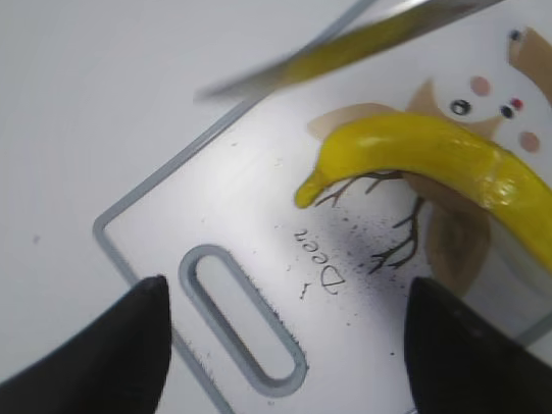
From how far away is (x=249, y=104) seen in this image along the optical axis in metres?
0.32

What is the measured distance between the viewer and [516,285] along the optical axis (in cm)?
30.7

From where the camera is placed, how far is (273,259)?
0.33m

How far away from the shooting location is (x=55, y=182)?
13.64 inches

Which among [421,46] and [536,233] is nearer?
[536,233]

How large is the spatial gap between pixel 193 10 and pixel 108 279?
189 millimetres

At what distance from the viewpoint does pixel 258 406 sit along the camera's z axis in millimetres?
333

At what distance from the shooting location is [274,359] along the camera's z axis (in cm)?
33.1

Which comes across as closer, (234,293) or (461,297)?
(461,297)

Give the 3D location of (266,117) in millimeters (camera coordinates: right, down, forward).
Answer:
(-6, -58, 321)

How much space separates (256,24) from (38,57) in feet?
0.50

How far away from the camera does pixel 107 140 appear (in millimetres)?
339

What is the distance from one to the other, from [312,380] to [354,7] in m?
0.24

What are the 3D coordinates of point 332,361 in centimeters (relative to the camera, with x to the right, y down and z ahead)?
(3.6, 9.8, 32.4)

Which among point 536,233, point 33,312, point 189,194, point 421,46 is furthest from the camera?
point 33,312

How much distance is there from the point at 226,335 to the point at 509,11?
0.27m

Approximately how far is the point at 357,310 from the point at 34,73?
0.27m

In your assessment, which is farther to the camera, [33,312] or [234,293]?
[33,312]

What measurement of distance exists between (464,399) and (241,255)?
0.808 feet

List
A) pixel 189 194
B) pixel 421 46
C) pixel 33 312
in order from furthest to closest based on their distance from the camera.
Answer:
pixel 33 312 → pixel 189 194 → pixel 421 46

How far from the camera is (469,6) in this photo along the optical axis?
0.30 meters

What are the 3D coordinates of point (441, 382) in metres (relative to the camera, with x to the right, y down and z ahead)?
(0.032, 0.034, 0.099)

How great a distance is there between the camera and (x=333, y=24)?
31.2 centimetres
